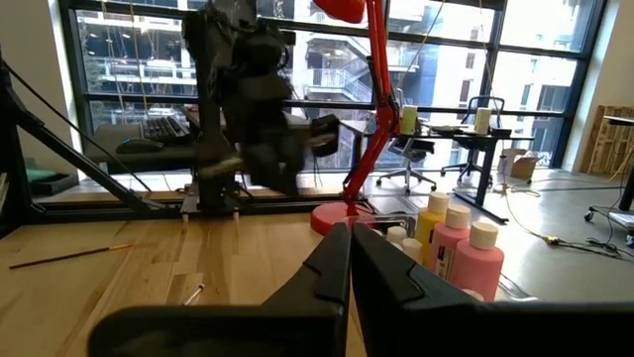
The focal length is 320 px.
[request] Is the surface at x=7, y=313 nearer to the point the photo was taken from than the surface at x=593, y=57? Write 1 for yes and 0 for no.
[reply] 1
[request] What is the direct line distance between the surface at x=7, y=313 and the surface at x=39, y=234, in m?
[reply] 0.24 metres.
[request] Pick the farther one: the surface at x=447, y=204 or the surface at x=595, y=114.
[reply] The surface at x=595, y=114.
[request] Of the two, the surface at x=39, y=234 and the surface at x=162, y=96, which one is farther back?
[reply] The surface at x=162, y=96.
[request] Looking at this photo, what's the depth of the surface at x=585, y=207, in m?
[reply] 3.35 metres.
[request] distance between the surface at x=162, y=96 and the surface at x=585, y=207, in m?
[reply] 4.57 metres.
